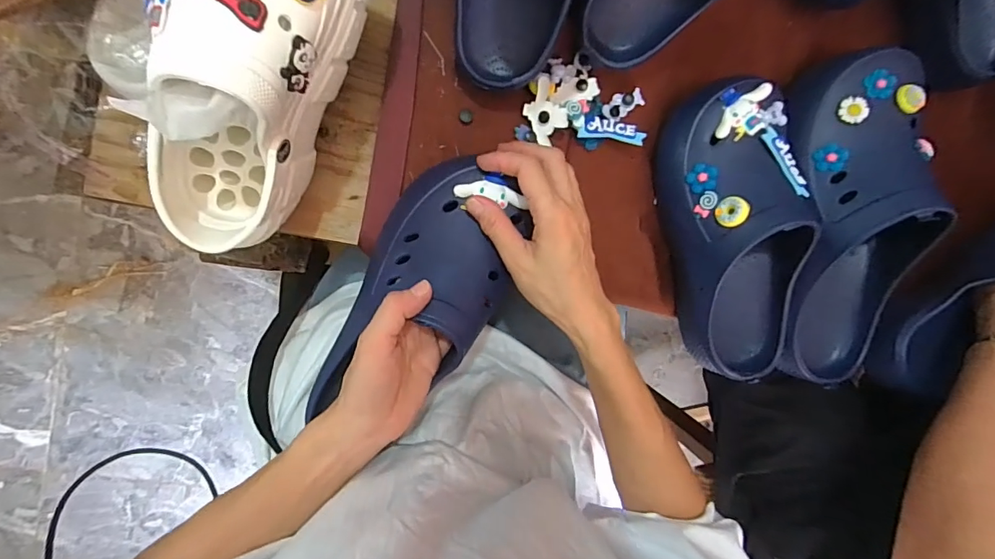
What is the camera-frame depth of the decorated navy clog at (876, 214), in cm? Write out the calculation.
Edges: (866, 49), (855, 375)
Actual span parallel to the image plane ≈ 29.6 cm
Apparent span = √((866 - 855)² + (375 - 49)²) = 326 px
Focal length ≈ 470 px
Depth = focal length × actual span / apparent span = 470 × 29.6 / 326 = 42.7 cm
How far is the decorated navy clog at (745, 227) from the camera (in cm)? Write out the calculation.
Edges: (714, 83), (766, 375)
Actual span parallel to the image plane ≈ 26.0 cm
Apparent span = √((766 - 714)² + (375 - 83)²) = 297 px
Depth = focal length × actual span / apparent span = 470 × 26.0 / 297 = 41.1 cm
